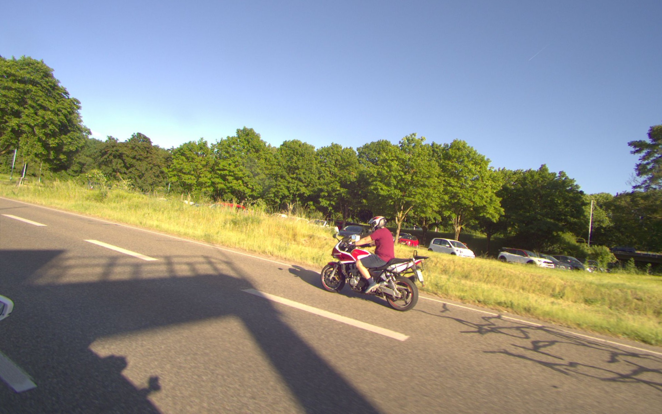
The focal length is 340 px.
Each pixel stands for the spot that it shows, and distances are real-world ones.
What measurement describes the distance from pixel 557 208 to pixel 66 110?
55.7 meters

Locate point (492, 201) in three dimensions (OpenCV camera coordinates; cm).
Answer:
(1699, -147, 3607)

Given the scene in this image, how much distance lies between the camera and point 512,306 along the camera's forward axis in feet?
25.5

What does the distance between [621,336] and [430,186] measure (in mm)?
26981

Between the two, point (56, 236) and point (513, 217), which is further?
point (513, 217)

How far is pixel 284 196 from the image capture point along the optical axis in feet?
145

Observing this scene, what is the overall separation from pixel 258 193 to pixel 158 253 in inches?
1551

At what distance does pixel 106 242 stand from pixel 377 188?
2735cm

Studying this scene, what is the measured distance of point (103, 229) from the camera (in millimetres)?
12606

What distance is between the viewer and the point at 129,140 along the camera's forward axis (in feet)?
211

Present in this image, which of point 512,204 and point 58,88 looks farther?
point 512,204

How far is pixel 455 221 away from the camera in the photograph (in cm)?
3773

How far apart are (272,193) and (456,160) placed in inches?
896

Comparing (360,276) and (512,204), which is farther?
(512,204)

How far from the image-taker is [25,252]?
701 cm

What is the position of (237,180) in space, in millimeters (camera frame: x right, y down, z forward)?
(-13612, -4991, 48921)

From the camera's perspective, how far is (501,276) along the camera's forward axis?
11911 mm

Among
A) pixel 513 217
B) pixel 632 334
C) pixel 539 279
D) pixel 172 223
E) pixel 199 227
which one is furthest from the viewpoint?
pixel 513 217

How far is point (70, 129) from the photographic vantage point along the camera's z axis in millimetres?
37505

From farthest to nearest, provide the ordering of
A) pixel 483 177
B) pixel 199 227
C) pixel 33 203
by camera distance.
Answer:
pixel 483 177
pixel 33 203
pixel 199 227

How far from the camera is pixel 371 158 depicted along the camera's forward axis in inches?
2218

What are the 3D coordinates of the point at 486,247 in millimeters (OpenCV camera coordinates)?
(24001, 4674, 53131)

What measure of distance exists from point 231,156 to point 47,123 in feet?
67.0
